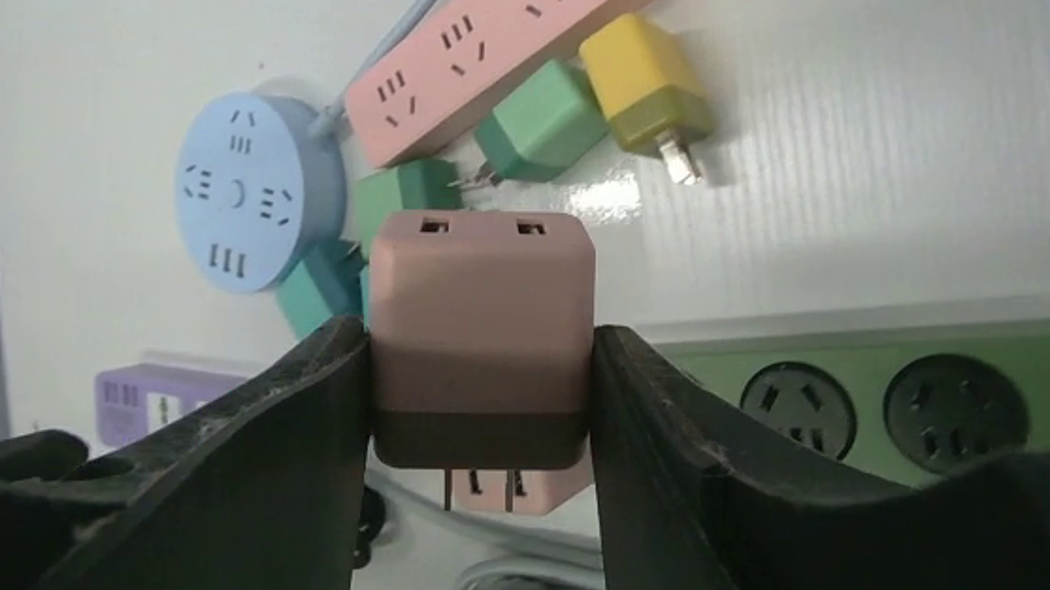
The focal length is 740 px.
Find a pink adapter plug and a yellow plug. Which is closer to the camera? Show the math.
Pink adapter plug: pixel (481, 293), depth ~ 12.9 cm
Yellow plug: pixel (647, 89), depth ~ 25.2 cm
Comparison: 12.9 < 25.2
Answer: pink adapter plug
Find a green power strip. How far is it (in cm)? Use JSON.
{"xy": [1047, 359], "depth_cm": 20.4}
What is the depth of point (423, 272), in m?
0.13
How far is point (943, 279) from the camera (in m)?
0.24
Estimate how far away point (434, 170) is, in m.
0.34
